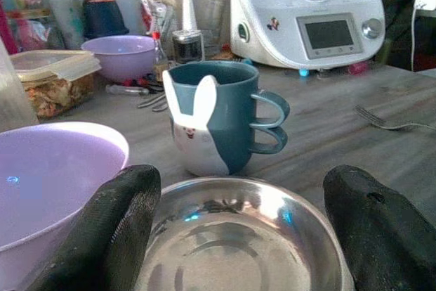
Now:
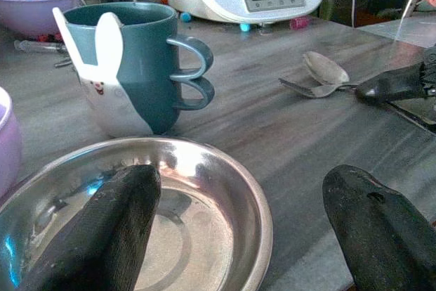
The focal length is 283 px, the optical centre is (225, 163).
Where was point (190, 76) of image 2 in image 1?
[269, 126]
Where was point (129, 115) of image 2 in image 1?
[211, 157]
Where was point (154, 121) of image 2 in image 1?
[231, 162]
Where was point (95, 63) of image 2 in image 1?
[191, 114]
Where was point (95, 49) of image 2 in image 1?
[193, 103]
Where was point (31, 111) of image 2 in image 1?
hidden
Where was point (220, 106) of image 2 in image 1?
[286, 149]
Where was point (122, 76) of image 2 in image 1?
[211, 125]
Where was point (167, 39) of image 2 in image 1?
[251, 94]
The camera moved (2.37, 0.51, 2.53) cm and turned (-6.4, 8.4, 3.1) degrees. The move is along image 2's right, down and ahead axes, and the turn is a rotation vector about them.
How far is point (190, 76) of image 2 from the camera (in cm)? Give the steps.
Same point in image 1: (269, 126)
Lens distortion: small
Corrected for the turn = (269, 126) rotated by (6.4, -8.4, -3.1) degrees = (225, 93)
Disparity in x = 225 - 190 = 35 px
Pixels from centre = 225 - 225 = 0 px
Depth = (focal length * move right - pixels from centre * move ahead) / disparity = (283 * 2.37 - 0 * 2.53) / 35 = (670.71 - 0) / 35 = 670.71 / 35 = 19.2 cm
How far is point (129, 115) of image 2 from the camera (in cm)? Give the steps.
Same point in image 1: (211, 157)
Lens distortion: small
Corrected for the turn = (211, 157) rotated by (6.4, -8.4, -3.1) degrees = (167, 127)
Disparity in x = 167 - 129 = 38 px
Pixels from centre = 167 - 225 = -58 px
Depth = (focal length * move right - pixels from centre * move ahead) / disparity = (283 * 2.37 - (-58) * 2.53) / 38 = (670.71 - (-146.74)) / 38 = 817.45 / 38 = 21.5 cm
